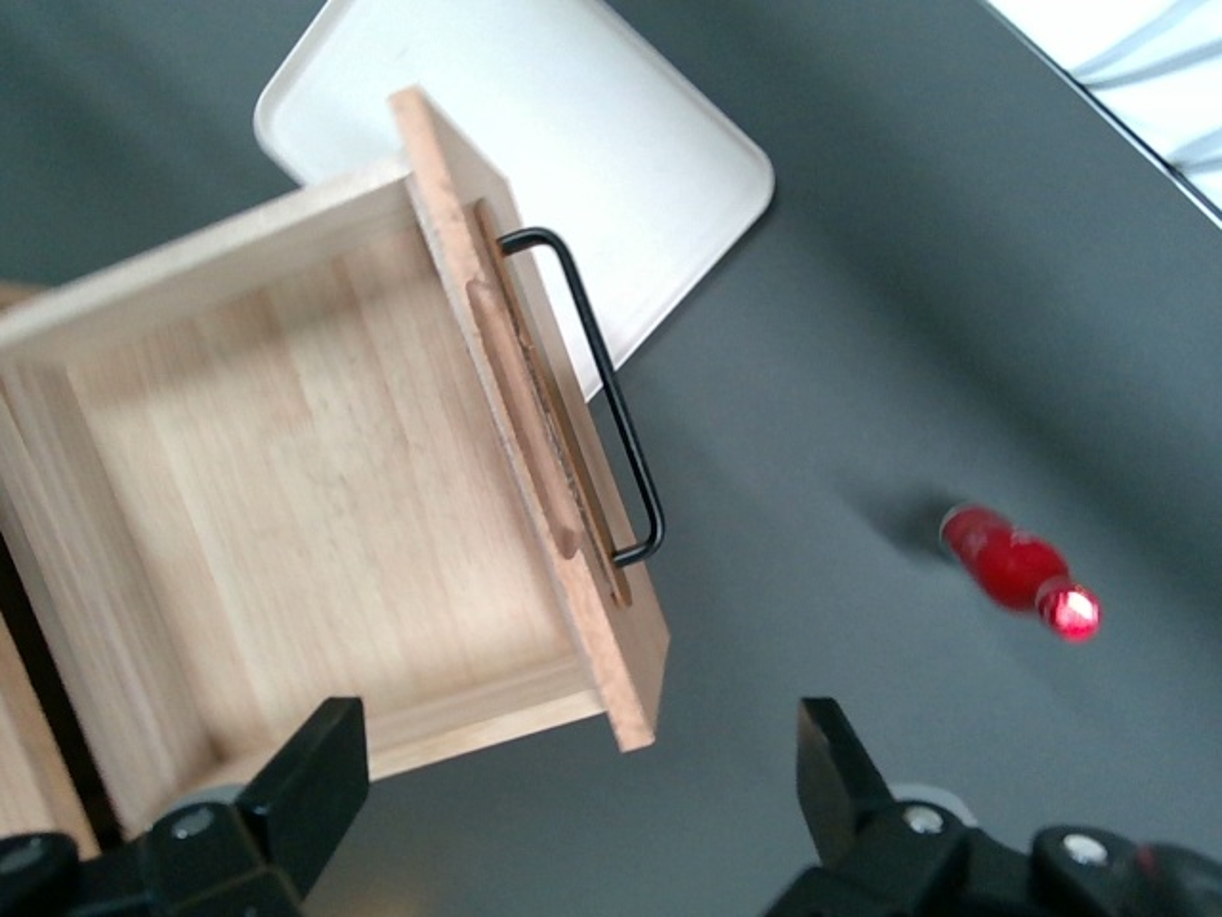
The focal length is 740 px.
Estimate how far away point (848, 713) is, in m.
0.620
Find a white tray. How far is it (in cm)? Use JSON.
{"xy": [621, 161], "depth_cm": 59.2}
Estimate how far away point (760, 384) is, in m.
0.598
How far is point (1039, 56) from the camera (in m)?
0.539
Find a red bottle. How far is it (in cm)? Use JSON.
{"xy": [1020, 572], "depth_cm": 45.1}
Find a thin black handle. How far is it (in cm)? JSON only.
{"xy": [531, 237], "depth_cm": 34.2}
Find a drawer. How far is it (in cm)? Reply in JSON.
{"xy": [308, 472], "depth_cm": 43.7}
